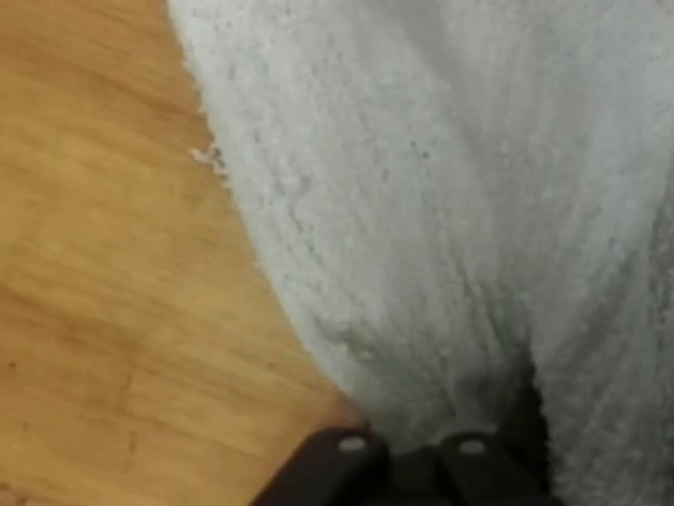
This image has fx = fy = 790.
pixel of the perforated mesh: perforated mesh not found
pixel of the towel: (458, 148)
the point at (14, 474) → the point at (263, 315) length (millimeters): 70
